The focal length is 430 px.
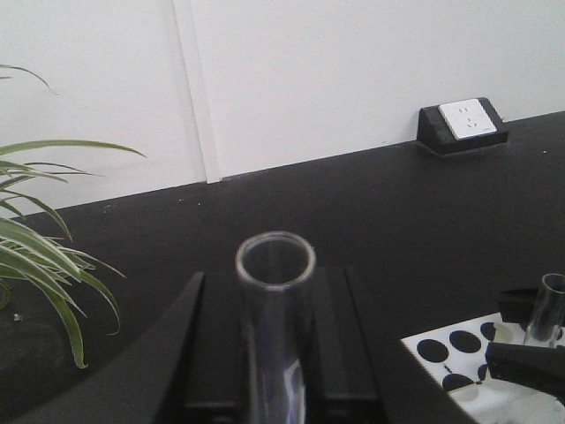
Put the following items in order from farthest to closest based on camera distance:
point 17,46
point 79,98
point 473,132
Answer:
point 473,132
point 79,98
point 17,46

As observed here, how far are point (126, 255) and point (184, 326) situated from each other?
0.601 m

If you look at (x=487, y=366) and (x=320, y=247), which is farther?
(x=320, y=247)

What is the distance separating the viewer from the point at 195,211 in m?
0.743

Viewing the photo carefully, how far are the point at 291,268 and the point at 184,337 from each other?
0.027 meters

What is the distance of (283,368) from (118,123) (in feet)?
2.379

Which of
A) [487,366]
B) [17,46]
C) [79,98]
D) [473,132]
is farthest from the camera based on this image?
[473,132]

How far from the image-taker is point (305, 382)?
89 mm

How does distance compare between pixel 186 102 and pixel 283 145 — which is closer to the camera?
pixel 186 102

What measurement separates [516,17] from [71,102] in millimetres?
833

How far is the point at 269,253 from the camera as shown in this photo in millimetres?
98

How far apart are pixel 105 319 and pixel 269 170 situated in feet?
1.395

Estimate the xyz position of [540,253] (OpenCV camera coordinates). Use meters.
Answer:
(0.347, 0.076, 0.572)

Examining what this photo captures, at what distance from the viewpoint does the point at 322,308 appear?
0.096 m

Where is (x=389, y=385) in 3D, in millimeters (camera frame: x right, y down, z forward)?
(19, 32, 73)

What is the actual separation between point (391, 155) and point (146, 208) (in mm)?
477

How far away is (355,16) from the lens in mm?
770

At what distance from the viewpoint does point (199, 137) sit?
2.602 feet

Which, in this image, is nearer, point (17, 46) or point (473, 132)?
point (17, 46)

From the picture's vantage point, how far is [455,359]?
332 mm

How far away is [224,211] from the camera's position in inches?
28.91

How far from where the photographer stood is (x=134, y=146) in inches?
30.51

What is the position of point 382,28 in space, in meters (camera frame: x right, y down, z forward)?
(0.198, -0.299, 0.792)
